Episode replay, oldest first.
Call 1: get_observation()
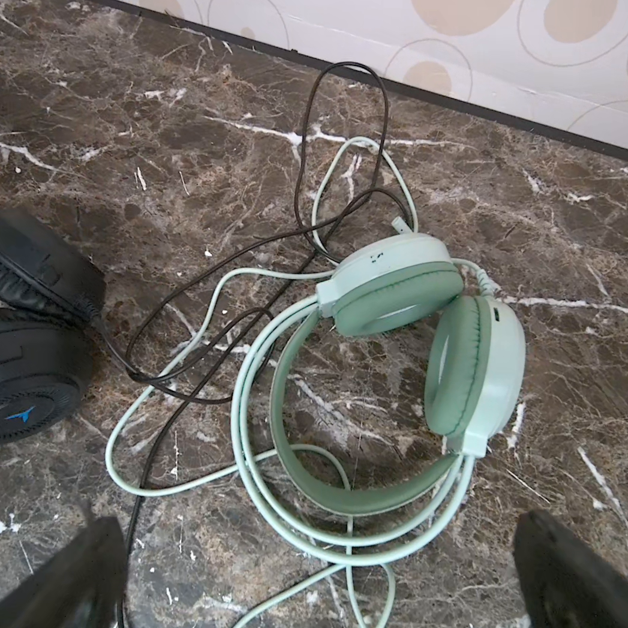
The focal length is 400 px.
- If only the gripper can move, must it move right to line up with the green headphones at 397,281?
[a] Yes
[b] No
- [a]
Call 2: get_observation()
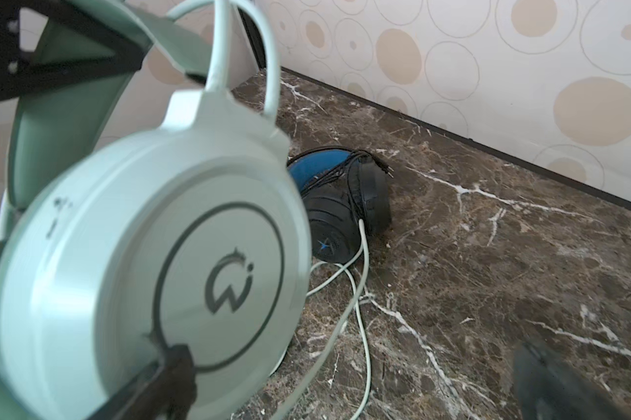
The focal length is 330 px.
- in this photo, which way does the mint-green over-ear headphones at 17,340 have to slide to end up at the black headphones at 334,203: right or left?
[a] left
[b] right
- [b]
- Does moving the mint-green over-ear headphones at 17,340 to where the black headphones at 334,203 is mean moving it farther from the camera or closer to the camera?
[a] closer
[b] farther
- [b]
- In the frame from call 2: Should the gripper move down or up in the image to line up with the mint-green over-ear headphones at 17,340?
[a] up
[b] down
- [a]
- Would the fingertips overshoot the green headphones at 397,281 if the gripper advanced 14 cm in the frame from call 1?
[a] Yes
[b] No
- [b]
